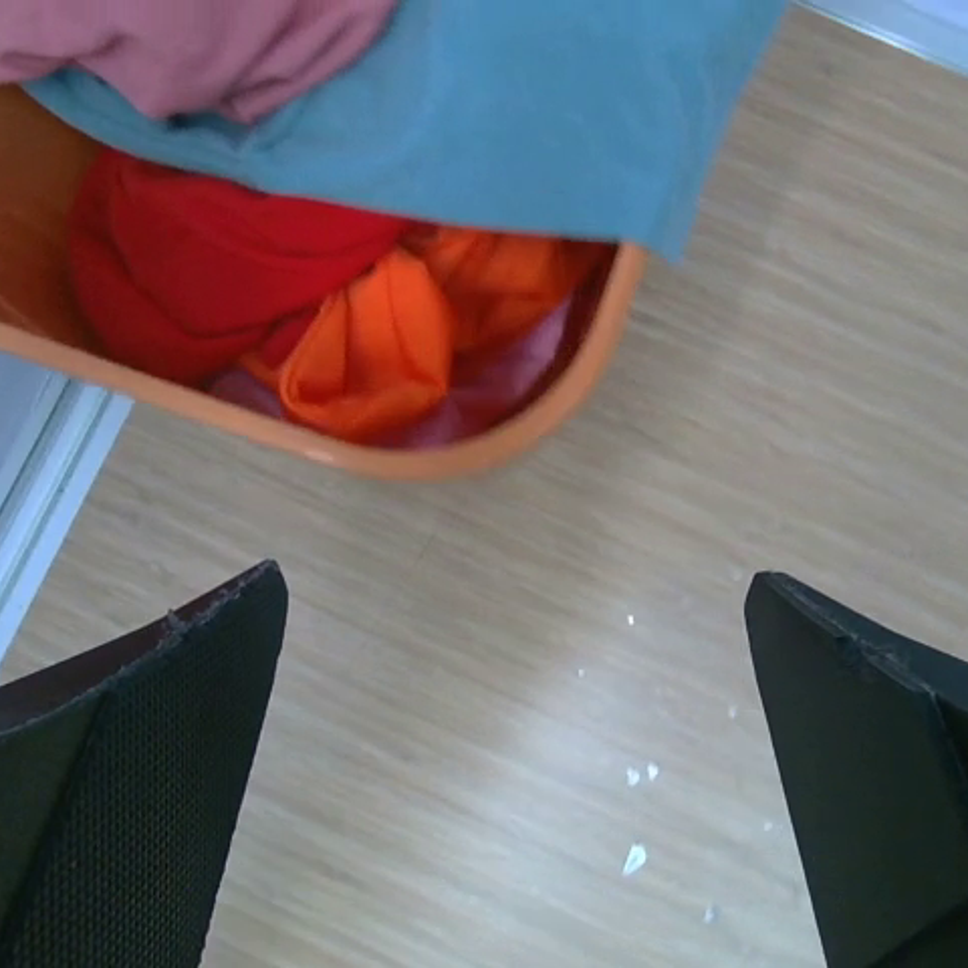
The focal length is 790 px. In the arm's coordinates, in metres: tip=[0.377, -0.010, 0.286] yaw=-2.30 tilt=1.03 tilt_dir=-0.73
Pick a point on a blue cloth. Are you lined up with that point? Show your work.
Blue cloth: pixel (509, 115)
Going straight down, the gripper lands at: (525, 600)
Gap right in the image ~ -0.005 m
Gap up in the image ~ 0.158 m
Image right, in the arm's axes = (cos(yaw), sin(yaw)) = (cos(-2.30), sin(-2.30)) = (-0.666, -0.746)
Image up, in the arm's axes = (-sin(yaw), cos(yaw)) = (0.746, -0.666)
Move = gap right * image right + gap up * image up = -0.005 * (-0.666, -0.746) + 0.158 * (0.746, -0.666) = (0.121, -0.101) m
Goal = tip + move = (0.377, -0.010) + (0.121, -0.101) = (0.498, -0.111) m
Distance to move = sqrt(0.121**2 + (-0.101)**2) = 0.158 m
Lined up (within 0.02 m)? 0.158 >= 0.02, so no
